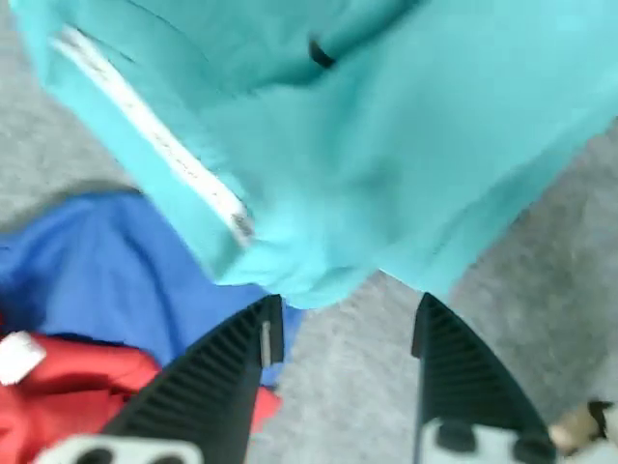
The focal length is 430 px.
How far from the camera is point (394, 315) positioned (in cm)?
21.1

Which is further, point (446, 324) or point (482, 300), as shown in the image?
point (482, 300)

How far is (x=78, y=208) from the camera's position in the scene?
0.179 metres

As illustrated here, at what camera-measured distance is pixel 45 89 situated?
6.64 inches

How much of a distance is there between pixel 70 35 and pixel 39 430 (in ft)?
0.507

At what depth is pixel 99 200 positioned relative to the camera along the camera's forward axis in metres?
0.178

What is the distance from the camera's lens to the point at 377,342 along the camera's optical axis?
0.217 meters

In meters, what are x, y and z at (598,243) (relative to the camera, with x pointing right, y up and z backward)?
(0.130, -0.005, -0.195)

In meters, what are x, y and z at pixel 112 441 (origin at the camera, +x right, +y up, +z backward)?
(-0.033, -0.035, -0.073)

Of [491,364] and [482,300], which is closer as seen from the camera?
[491,364]

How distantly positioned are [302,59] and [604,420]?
0.239 m

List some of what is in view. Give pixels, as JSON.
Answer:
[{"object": "teal shirt", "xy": [386, 145]}]

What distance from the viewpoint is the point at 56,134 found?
178mm

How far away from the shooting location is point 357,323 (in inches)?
8.36

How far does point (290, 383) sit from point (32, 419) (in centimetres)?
11.4

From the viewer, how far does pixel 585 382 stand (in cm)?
22.5

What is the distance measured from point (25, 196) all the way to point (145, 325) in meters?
0.075

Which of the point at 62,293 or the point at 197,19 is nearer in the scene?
the point at 197,19
